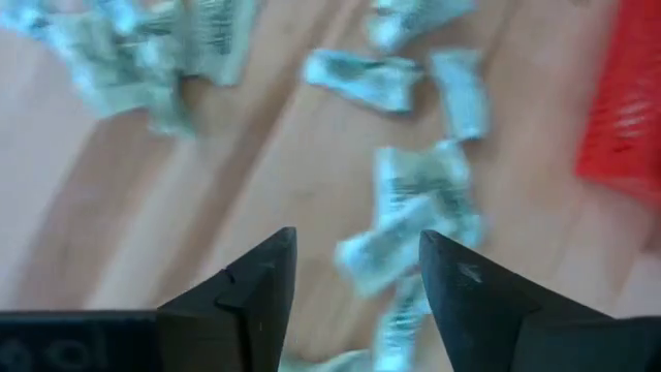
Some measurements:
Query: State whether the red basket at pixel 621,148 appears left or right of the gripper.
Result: right
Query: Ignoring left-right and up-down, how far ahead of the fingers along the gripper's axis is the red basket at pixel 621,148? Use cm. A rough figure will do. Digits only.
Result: 6
